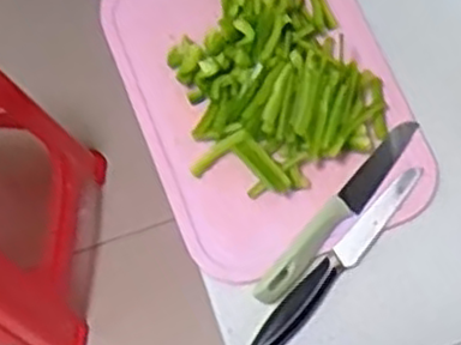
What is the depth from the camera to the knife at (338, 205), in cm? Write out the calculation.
Edge pixels: (418, 123), (260, 302)
Physical span parallel to the image plane ≈ 18.8 cm
Apparent span = √((418 − 260)² + (302 − 123)²) = 239 px
Focal length ≈ 840 px
Distance = focal length × physical span ÷ apparent span = 840 × 18.8 ÷ 239 = 66.1 cm
